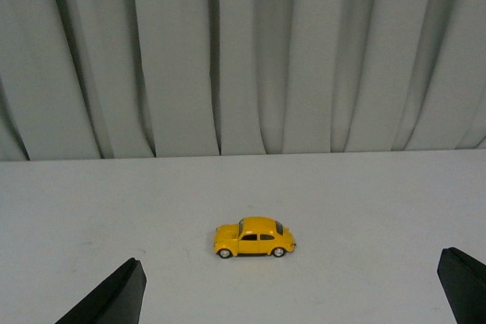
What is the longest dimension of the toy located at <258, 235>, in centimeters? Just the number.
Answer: 10.1
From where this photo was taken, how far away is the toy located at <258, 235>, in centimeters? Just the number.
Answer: 45.8
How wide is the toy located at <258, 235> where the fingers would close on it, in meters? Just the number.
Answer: 0.048
